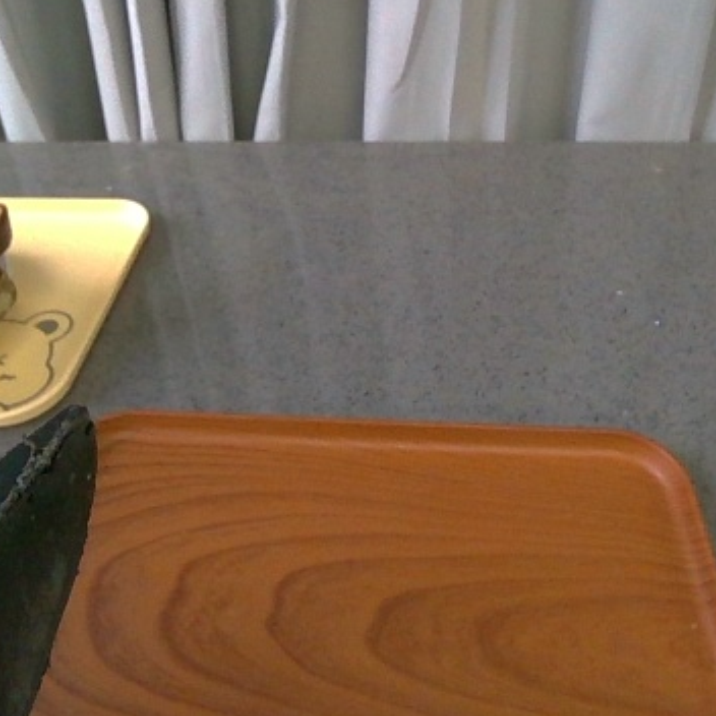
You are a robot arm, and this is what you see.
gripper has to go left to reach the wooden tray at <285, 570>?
yep

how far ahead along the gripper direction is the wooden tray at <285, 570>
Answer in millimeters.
158 millimeters ahead.

